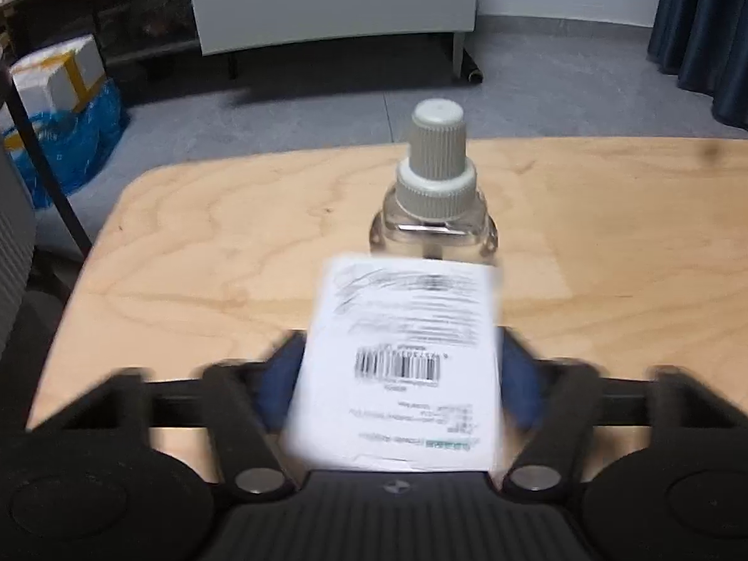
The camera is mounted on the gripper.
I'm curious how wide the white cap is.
2.2cm.
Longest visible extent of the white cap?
4.0cm.
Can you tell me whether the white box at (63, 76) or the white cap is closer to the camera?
The white cap.
